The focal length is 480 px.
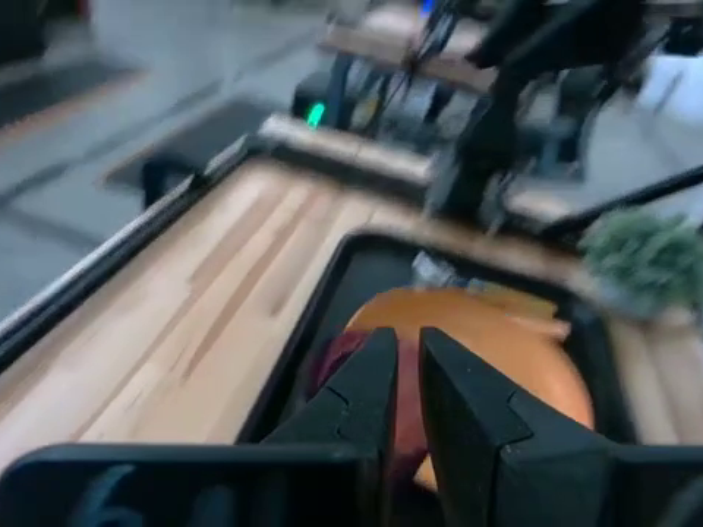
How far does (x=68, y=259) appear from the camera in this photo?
1.746m

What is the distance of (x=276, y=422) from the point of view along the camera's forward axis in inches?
16.42

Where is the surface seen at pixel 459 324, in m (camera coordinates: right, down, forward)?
(0.127, 0.072, 0.555)

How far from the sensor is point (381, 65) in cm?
176.0

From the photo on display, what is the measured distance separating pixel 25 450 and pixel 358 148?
701 millimetres

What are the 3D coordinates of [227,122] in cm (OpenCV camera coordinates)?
(-75.0, -86.0, 291.4)

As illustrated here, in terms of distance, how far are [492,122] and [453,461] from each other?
0.682m

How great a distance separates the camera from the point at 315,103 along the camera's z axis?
2.396 metres

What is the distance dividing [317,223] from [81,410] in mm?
387

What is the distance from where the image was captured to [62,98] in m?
2.776

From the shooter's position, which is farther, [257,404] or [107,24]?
[107,24]

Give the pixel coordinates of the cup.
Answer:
[339, 360]

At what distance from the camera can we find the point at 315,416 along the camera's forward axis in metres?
0.064

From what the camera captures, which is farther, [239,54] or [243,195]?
[239,54]

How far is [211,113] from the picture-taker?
9.811 feet

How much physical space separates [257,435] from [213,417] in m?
0.048

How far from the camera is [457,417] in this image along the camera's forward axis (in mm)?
74

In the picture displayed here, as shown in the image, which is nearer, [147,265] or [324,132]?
[147,265]
